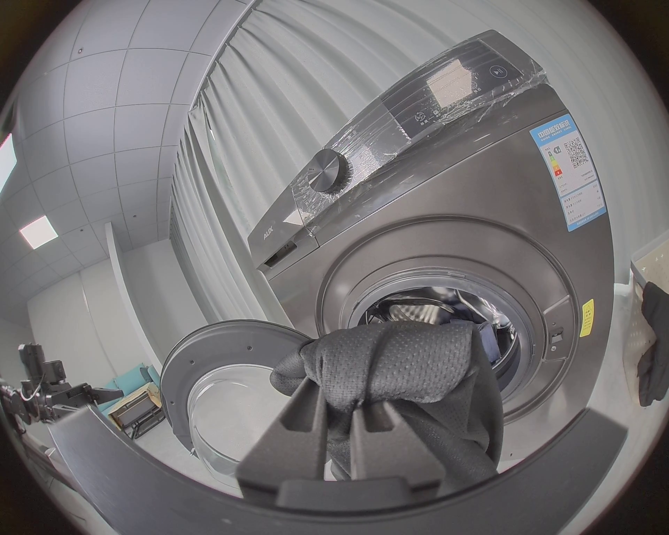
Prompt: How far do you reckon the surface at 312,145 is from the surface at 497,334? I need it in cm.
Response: The straight-line distance between the surface at 312,145 and the surface at 497,334 is 106.0 cm.

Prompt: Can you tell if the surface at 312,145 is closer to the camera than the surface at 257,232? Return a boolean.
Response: False

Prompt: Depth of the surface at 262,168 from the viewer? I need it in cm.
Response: The depth of the surface at 262,168 is 104.0 cm.

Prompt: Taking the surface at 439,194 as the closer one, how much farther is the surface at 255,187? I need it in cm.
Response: From the viewpoint, the surface at 255,187 is farther than the surface at 439,194 by approximately 95.6 cm.

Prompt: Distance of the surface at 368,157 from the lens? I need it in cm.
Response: In this image, the depth of the surface at 368,157 is roughly 19.4 cm.

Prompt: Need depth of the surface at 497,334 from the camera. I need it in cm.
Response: Looking through the camera, the surface at 497,334 is about 32.5 cm away.

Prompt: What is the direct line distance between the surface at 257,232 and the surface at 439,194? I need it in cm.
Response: The actual distance between the surface at 257,232 and the surface at 439,194 is close to 35.9 cm.

